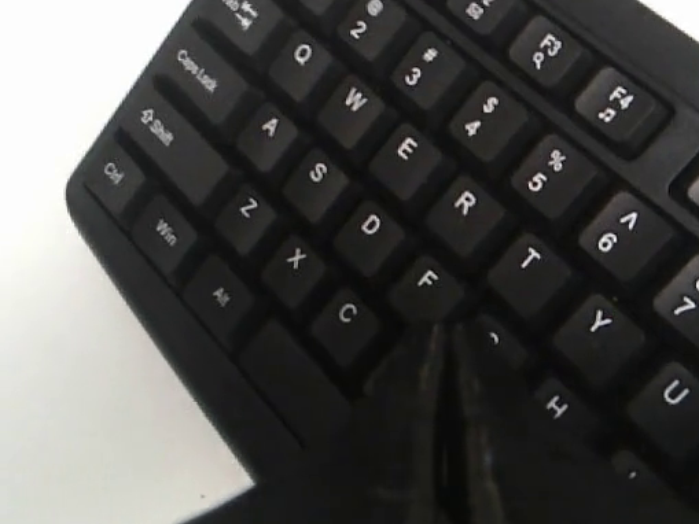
gripper to the keyboard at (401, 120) move?? left right up down fwd back Left: 10 mm; up: 39 mm; forward: 56 mm
